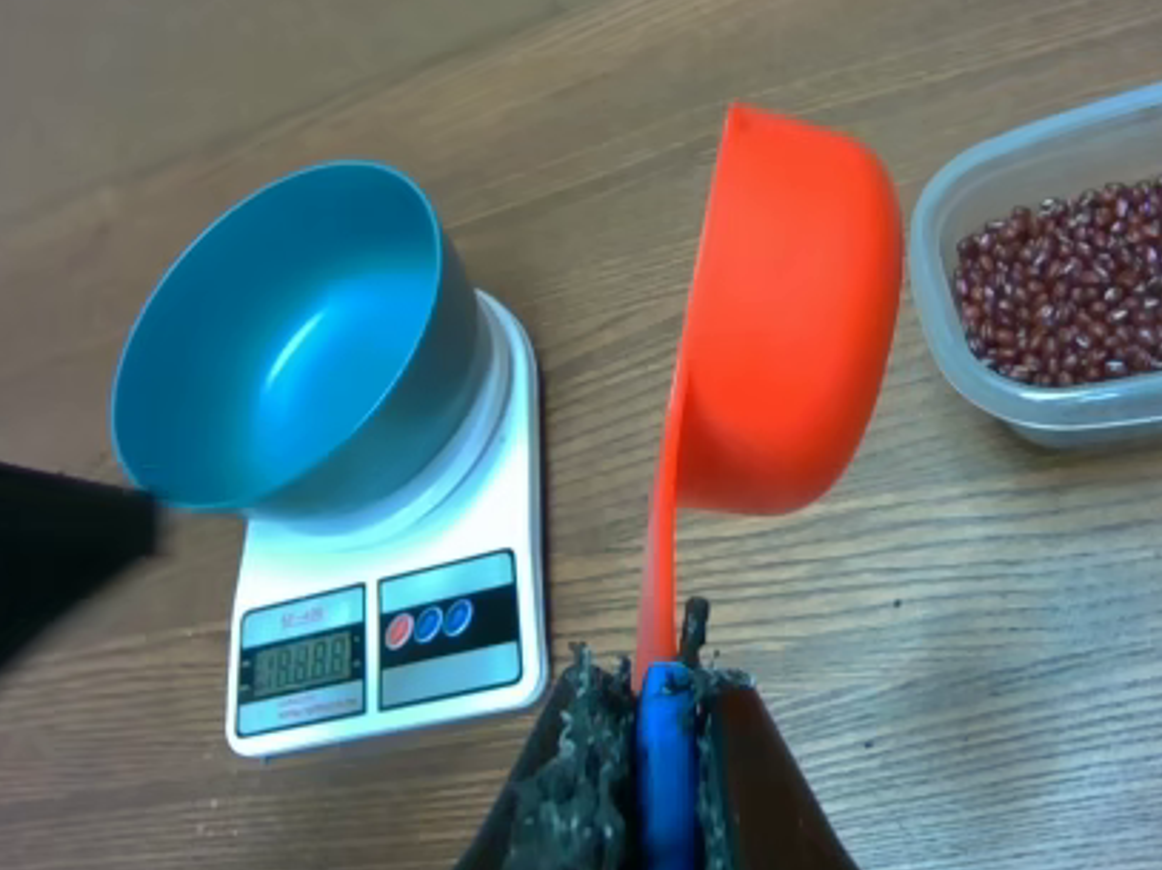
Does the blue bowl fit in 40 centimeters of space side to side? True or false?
True.

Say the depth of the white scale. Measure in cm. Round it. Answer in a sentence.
I'd say 40 centimeters.

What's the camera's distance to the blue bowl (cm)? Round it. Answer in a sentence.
The camera is 46 centimeters from the blue bowl.

